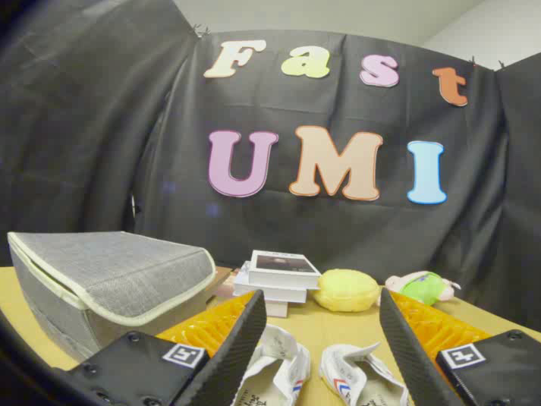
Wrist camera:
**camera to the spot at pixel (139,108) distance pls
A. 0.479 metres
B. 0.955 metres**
B

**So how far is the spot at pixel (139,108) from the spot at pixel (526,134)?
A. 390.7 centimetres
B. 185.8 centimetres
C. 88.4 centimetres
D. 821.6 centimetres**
B

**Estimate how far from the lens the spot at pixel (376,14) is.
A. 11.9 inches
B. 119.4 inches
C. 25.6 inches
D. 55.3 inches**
D

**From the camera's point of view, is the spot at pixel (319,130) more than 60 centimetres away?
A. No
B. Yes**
B

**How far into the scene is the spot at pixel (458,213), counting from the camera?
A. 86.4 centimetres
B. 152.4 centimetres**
A

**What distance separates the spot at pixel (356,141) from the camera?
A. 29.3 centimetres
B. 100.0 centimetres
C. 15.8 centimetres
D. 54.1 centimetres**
B

